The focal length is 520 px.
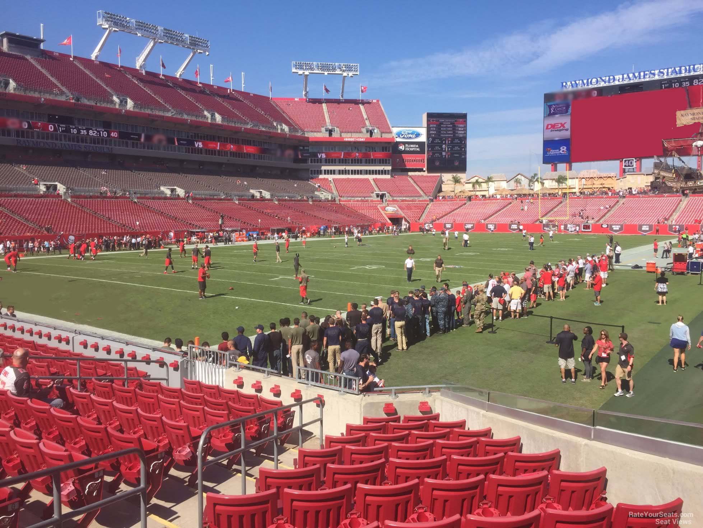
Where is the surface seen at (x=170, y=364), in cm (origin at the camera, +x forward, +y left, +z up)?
(1044, 365, -202)

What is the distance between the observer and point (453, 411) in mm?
7660

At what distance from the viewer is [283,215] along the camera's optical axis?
60750mm

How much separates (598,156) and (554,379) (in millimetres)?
65376

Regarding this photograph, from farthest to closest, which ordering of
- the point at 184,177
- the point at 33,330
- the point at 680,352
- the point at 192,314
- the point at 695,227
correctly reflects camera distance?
the point at 184,177 > the point at 695,227 > the point at 192,314 > the point at 33,330 > the point at 680,352

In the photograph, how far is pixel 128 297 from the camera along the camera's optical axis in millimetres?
20906

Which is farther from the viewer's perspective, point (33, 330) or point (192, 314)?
point (192, 314)

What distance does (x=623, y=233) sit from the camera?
2104 inches

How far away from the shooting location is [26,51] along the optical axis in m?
58.9

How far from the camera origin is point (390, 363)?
1263 cm

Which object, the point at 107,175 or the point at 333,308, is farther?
the point at 107,175

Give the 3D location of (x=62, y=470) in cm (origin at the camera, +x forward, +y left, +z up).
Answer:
(363, 203, -144)

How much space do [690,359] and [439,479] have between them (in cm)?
1013

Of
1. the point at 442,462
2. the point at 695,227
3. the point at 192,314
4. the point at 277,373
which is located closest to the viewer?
the point at 442,462

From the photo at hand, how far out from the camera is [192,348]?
10.6 meters

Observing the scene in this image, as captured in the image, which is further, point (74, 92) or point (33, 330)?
point (74, 92)

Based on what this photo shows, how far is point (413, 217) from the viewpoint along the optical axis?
74.4m

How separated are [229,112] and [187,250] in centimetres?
3902

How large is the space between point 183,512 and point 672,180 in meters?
34.8

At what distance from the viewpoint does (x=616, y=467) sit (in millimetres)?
5406

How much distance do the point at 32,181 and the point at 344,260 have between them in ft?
108

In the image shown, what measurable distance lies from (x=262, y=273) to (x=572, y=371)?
18837 mm

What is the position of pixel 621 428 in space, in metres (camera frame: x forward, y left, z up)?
(5.48, -2.85, -1.73)
